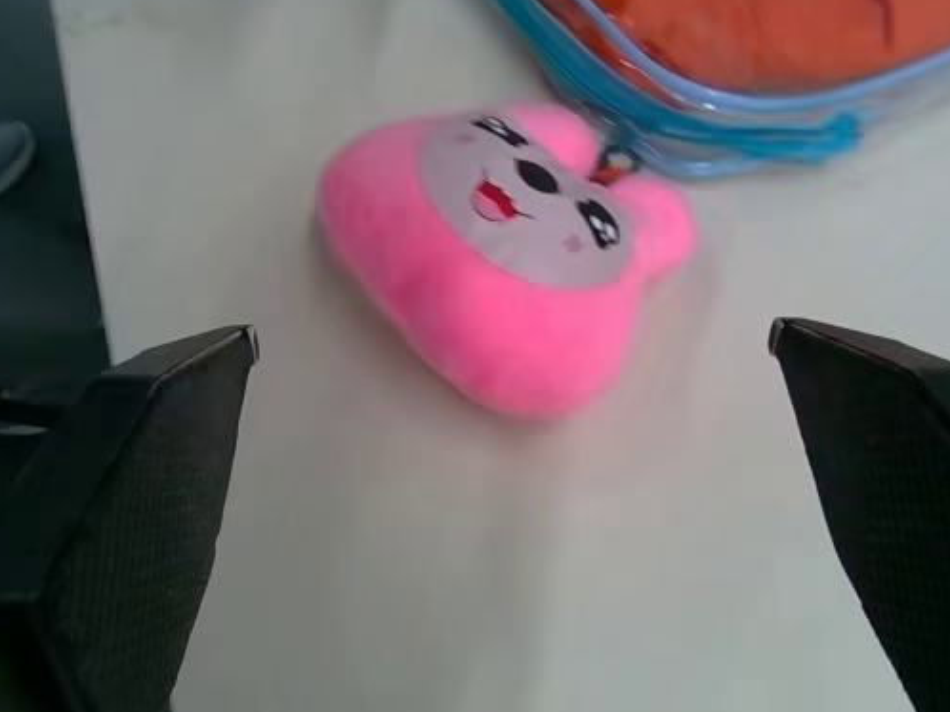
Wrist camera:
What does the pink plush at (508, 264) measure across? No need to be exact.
I'd put it at 8 centimetres.
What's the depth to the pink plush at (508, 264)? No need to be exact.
Estimated at 17 centimetres.
